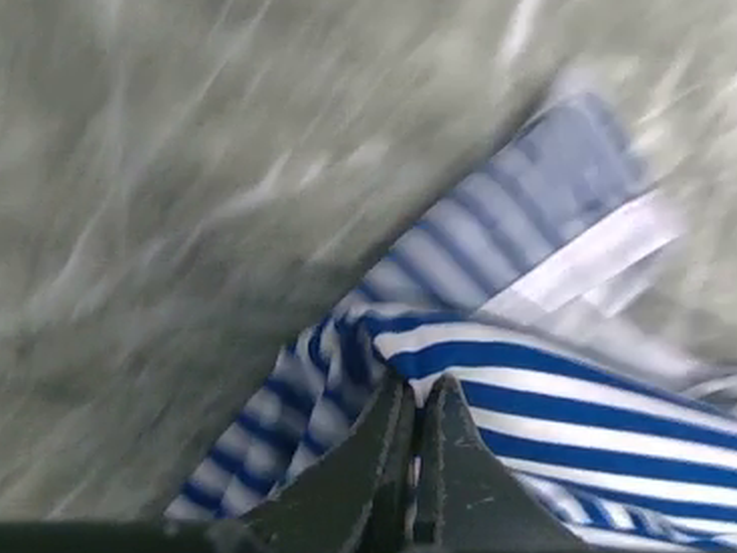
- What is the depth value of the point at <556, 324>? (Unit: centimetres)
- 21.7 cm
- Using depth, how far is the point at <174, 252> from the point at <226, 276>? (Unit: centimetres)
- 1.2 cm
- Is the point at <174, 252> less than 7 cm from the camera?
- no
